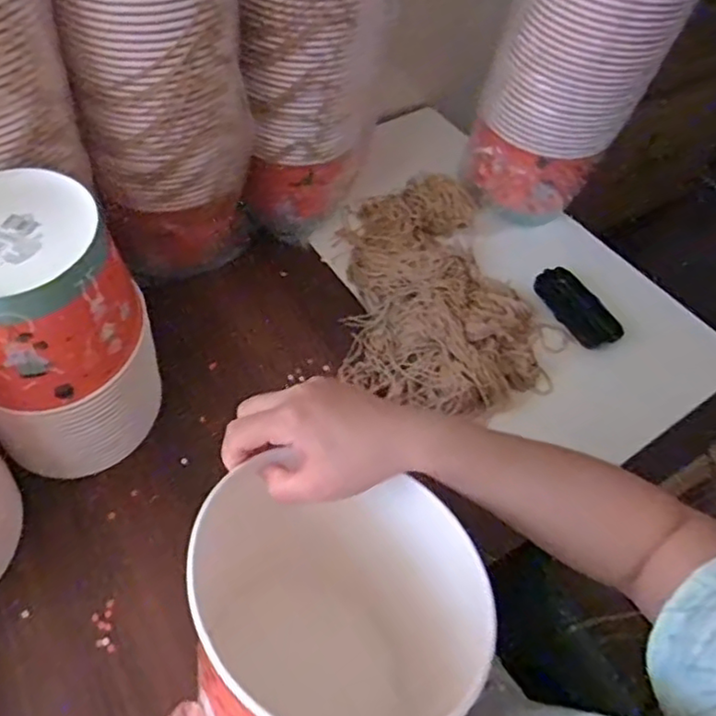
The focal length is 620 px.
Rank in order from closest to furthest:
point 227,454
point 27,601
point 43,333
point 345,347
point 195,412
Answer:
point 227,454
point 43,333
point 27,601
point 195,412
point 345,347

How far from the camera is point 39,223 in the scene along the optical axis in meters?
0.441

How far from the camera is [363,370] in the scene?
707mm

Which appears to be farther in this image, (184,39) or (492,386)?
(492,386)

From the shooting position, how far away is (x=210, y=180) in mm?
628

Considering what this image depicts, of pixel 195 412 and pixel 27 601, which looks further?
pixel 195 412

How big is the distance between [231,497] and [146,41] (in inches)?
14.83

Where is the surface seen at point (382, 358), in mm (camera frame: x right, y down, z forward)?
(24, -4, 703)

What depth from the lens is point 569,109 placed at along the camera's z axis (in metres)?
0.747

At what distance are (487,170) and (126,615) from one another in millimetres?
662

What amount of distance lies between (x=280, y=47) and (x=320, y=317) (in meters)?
0.317

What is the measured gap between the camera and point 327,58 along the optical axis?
58.4 cm

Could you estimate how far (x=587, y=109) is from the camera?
0.744 metres

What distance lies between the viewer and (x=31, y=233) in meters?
0.436

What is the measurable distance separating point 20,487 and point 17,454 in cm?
3.4

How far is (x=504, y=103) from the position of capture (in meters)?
0.749

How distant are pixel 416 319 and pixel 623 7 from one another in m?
0.387

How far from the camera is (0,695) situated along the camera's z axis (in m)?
0.510

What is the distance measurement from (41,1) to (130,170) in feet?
0.603

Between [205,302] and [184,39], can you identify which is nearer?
[184,39]

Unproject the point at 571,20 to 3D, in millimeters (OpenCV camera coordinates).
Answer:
(232, -370, 659)

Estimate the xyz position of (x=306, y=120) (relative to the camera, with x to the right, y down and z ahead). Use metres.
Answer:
(-0.057, -0.261, 0.644)

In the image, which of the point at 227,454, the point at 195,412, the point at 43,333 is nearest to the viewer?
the point at 227,454
